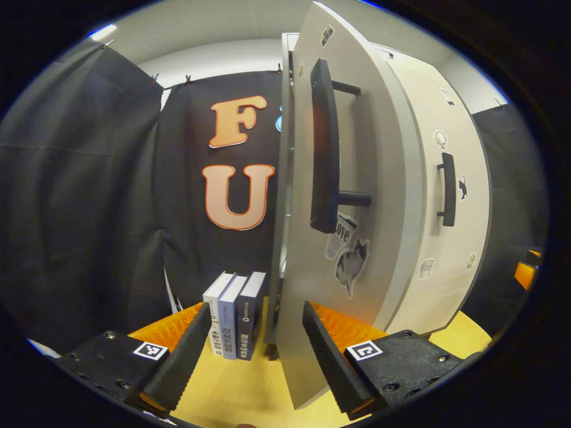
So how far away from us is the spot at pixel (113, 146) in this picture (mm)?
The range from the camera to the spot at pixel (113, 146) is 466 mm.
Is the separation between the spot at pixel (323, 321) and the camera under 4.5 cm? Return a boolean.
false
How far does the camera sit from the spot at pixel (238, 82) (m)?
The camera sees the spot at pixel (238, 82) at a depth of 0.800 m.
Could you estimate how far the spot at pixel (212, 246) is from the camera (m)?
From the lens, the spot at pixel (212, 246) is about 0.828 m away.
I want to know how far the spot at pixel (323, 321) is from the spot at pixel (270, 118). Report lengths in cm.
The segment joining the spot at pixel (323, 321) and the spot at pixel (270, 118) has a length of 90.3 cm.
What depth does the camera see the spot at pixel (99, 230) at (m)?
Seen from the camera, the spot at pixel (99, 230) lies at a depth of 0.419 m.
